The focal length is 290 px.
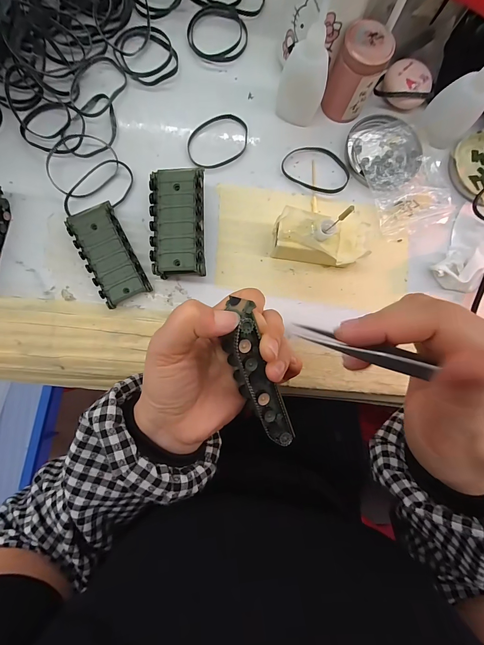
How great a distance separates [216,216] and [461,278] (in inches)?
9.59

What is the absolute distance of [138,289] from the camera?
272mm

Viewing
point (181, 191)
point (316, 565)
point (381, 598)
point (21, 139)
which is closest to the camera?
point (181, 191)

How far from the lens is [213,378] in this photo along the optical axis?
0.21 metres

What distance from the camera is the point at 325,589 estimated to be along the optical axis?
358 millimetres

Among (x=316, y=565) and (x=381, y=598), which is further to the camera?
(x=316, y=565)

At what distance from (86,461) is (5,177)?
278mm

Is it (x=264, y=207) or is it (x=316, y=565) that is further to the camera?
(x=316, y=565)

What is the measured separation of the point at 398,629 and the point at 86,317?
457 mm

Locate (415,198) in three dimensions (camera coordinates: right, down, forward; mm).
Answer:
(175, -126, 297)

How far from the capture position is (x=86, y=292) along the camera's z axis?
27.8 centimetres

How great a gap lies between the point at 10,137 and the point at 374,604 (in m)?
0.63

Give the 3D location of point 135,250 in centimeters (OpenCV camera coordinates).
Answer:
(-10.3, -7.0, 28.5)

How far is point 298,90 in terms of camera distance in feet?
0.91

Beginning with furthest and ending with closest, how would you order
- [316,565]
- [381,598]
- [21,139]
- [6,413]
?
[6,413] > [316,565] > [381,598] > [21,139]

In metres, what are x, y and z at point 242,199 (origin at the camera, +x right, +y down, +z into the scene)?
(0.001, -0.126, 0.299)

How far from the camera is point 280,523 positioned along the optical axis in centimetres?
40.3

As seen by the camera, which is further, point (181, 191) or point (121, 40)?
point (121, 40)

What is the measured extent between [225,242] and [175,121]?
13.6 cm

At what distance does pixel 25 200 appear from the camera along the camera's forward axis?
283mm

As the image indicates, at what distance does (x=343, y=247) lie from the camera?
262 mm

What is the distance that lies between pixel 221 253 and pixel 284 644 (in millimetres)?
444

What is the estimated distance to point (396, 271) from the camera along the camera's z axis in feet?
0.97
